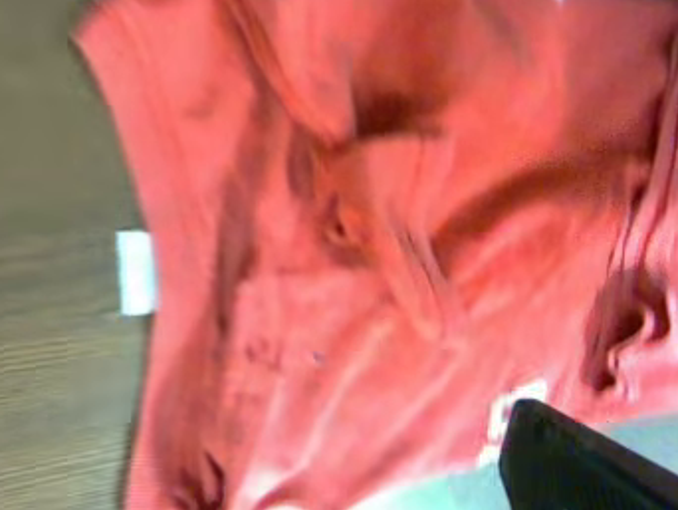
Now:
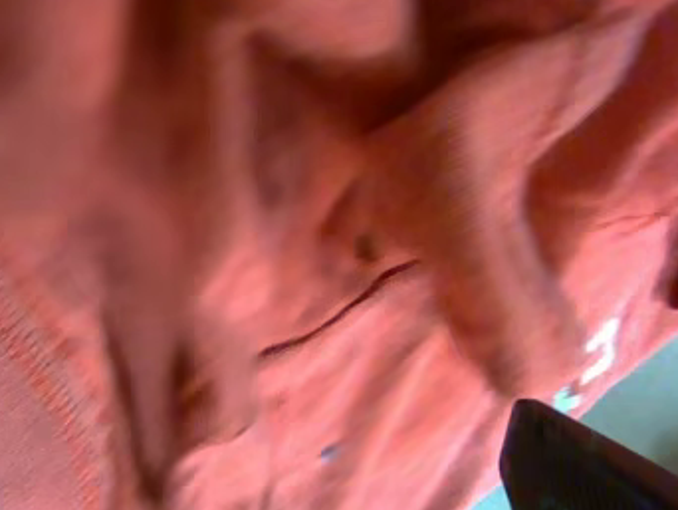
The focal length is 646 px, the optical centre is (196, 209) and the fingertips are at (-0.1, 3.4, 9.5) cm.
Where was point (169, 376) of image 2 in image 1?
[241, 258]
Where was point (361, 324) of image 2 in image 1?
[340, 281]
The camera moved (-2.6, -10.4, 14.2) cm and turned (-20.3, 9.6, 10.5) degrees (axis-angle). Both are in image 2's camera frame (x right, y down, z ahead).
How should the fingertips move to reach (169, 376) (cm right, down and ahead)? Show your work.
Same point in image 1: (241, 258)
Lens distortion: small
With the camera's turn undone = (241, 258) rotated by (20.3, -9.6, -10.5) degrees = (118, 26)
Disparity in y = 26 - 376 = -350 px
Pixels from centre = 26 - 209 = -183 px
Depth = (focal length × move down - pixels from centre × move ahead) / disparity = (646 × (-10.4) - (-183) × 14.2) / (-350) = (-6718.4 - (-2598.6)) / (-350) = -4119.8 / (-350) = 11.8 cm
Right of the camera = (x - centre x) × depth / focal length = (169 - 196) × 11.8 / 646 = -0.5 cm
Down from the camera = (y - centre y) × depth / focal length = (376 - 209) × 11.8 / 646 = 3.1 cm
Offset = (right, down, depth) - fingertips = (-0.5, 3.1, 11.8) - (-0.1, 3.4, 9.5) = (-0.4, -0.3, 2.3) cm
If I closed now, would that point be between the fingertips? no
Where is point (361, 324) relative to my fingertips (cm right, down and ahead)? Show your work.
Same point in image 1: (340, 281)
Lens distortion: small
With the camera's turn undone = (340, 281) rotated by (20.3, -9.6, -10.5) degrees = (221, 32)
Disparity in y = 32 - 324 = -292 px
Pixels from centre = 32 - 209 = -177 px
Depth = (focal length × move down - pixels from centre × move ahead) / disparity = (646 × (-10.4) - (-177) × 14.2) / (-292) = (-6718.4 - (-2513.4)) / (-292) = -4205 / (-292) = 14.4 cm
Right of the camera = (x - centre x) × depth / focal length = (361 - 196) × 14.4 / 646 = 3.7 cm
Down from the camera = (y - centre y) × depth / focal length = (324 - 209) × 14.4 / 646 = 2.6 cm
Offset = (right, down, depth) - fingertips = (3.7, 2.6, 14.4) - (-0.1, 3.4, 9.5) = (3.8, -0.8, 4.9) cm
If I closed now, would that point be between the fingertips? no
